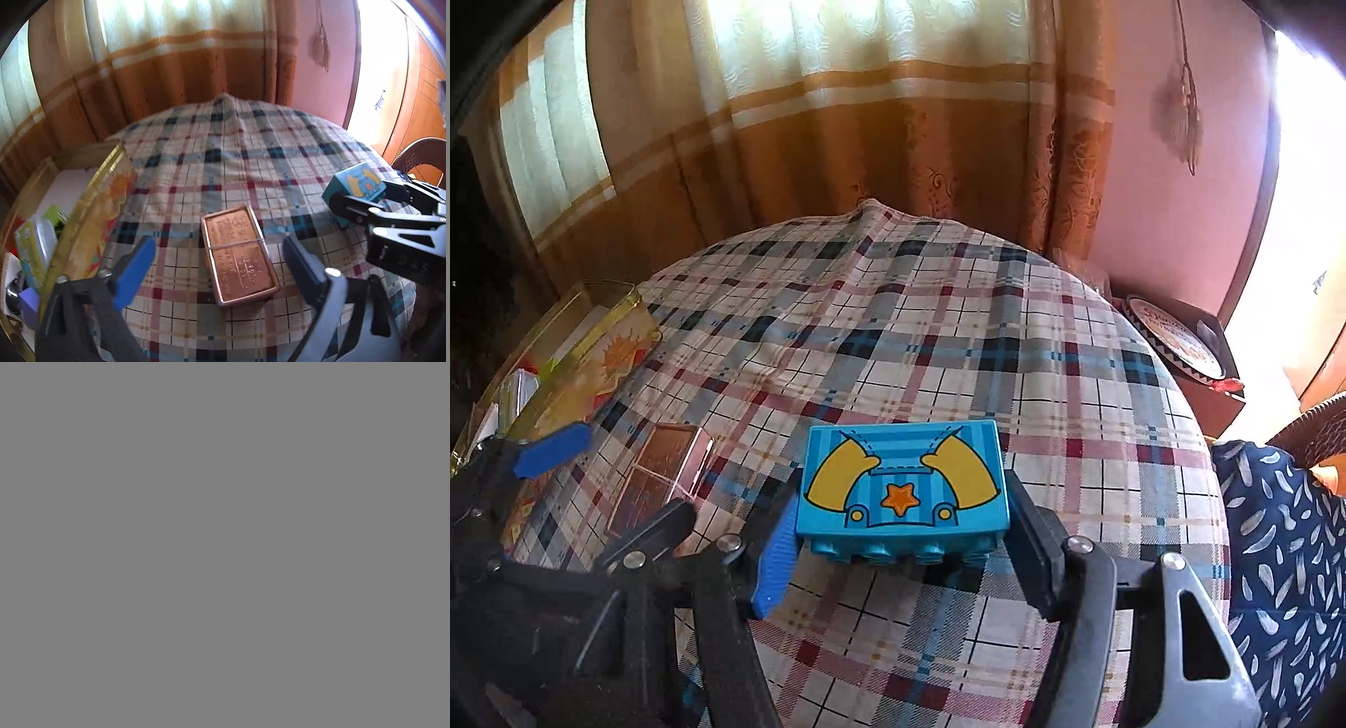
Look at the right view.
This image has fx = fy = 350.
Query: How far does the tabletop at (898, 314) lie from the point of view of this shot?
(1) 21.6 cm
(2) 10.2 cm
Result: (1) 21.6 cm
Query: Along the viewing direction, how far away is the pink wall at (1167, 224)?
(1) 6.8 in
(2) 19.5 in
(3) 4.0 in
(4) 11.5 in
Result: (2) 19.5 in
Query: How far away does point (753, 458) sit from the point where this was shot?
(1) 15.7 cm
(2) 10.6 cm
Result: (1) 15.7 cm
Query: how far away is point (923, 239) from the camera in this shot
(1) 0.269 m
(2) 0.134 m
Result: (1) 0.269 m
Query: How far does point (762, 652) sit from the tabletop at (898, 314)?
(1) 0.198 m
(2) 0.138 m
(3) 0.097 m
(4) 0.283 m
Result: (1) 0.198 m
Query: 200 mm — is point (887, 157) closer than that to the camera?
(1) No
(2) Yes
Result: (1) No
